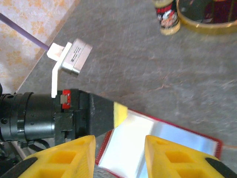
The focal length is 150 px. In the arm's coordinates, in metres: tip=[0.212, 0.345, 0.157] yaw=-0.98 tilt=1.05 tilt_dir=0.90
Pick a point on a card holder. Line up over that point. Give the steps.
Card holder: pixel (177, 137)
Spot straight below the gripper: (167, 156)
Offset right in the image ≈ 0.018 m
Offset up in the image ≈ 0.024 m
Image right, in the arm's axes = (cos(yaw), sin(yaw)) = (cos(-0.98), sin(-0.98)) = (0.557, -0.830)
Image up, in the arm's axes = (-sin(yaw), cos(yaw)) = (0.830, 0.557)
Move = offset right × image right + offset up × image up = 0.018 × (0.557, -0.830) + 0.024 × (0.830, 0.557) = (0.030, -0.002) m
Target = tip + move = (0.212, 0.345) + (0.030, -0.002) = (0.242, 0.343) m
Distance to move = √(0.030² + (-0.002)²) = 0.030 m
Lined up before the move (within 0.02 m)? 0.030 ≥ 0.02, so no
